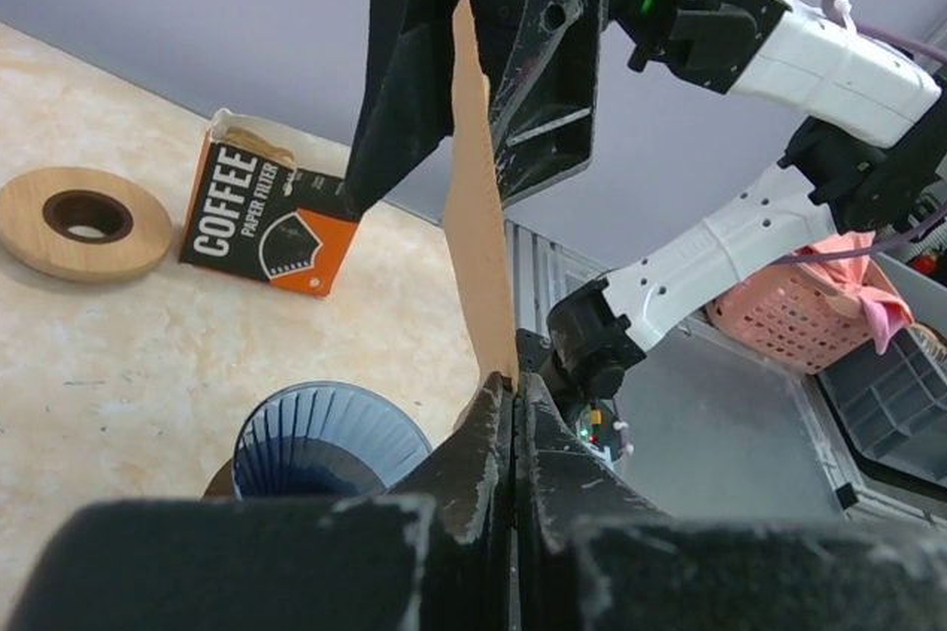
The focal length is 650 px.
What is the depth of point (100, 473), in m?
0.414
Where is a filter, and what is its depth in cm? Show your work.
Pixel: (330, 442)
Opposite edges: (237, 440), (425, 437)
Apparent size = √((425 - 237)² + (440 - 437)²) = 188 px
Real size ≈ 8.6 cm
Depth = focal length · real size / apparent size = 650 · 8.6 / 188 = 29.7 cm
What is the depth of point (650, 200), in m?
0.877
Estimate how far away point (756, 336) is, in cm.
100.5
